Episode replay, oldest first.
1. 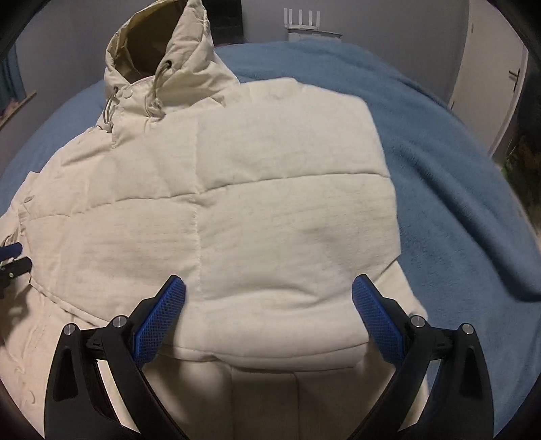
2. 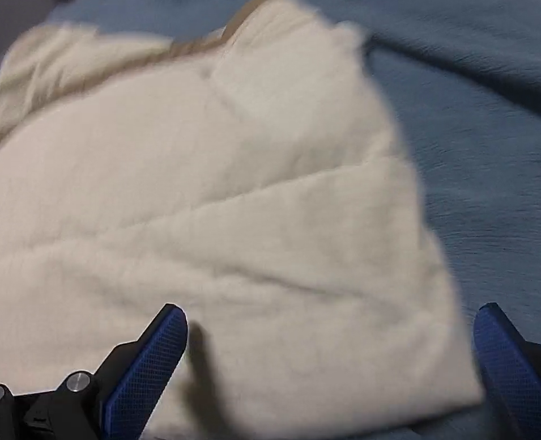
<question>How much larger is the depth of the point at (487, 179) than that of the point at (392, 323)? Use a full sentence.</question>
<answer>Taking the point at (392, 323) as the reference, the point at (487, 179) is farther away by 4.9 centimetres.</answer>
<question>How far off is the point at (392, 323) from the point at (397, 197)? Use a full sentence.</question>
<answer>The actual distance between the point at (397, 197) and the point at (392, 323) is close to 5.4 centimetres.</answer>
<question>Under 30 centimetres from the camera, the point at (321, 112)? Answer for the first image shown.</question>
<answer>Yes</answer>
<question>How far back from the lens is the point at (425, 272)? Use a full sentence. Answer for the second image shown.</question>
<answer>Along the camera's viewing axis, the point at (425, 272) is 12.3 centimetres out.</answer>
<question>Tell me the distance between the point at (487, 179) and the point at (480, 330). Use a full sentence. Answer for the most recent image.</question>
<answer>The distance from the point at (487, 179) to the point at (480, 330) is 10.3 centimetres.</answer>
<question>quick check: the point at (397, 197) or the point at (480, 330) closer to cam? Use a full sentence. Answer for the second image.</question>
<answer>Checking the point at (397, 197) against the point at (480, 330), the one with less depth is the point at (480, 330).</answer>
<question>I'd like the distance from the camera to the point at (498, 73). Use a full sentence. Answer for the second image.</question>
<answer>As far as I can tell, the point at (498, 73) is 17.5 centimetres from the camera.</answer>
